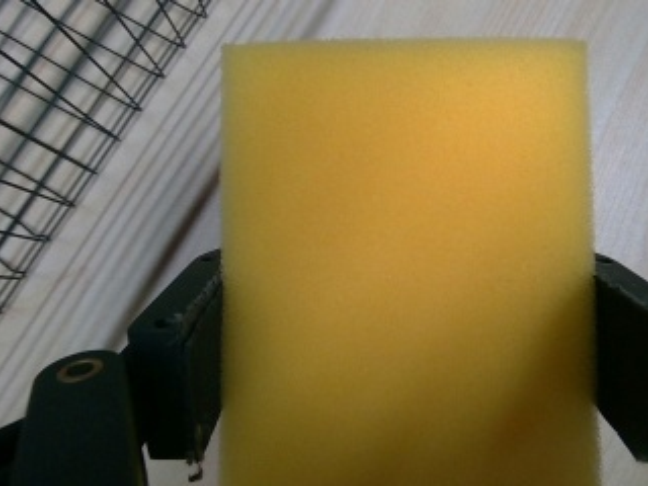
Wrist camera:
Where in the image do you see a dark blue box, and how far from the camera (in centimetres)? Not in the image
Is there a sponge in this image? Yes
